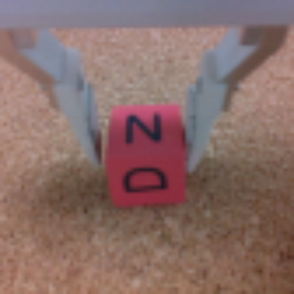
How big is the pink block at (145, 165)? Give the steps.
Actual size ≈ 4.8 cm
Opposite edges: (145, 106), (145, 204)
Apparent size = 204 - 106 = 98 px
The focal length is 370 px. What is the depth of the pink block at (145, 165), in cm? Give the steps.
Distance = focal length × actual size / apparent size = 370 × 4.8 / 98 = 18.1 cm
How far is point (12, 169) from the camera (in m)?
0.204
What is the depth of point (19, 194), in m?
0.191
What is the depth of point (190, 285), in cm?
15.0
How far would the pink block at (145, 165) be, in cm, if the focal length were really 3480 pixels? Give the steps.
Distance = focal length × actual size / apparent size = 3480 × 4.8 / 98 = 170.4 cm
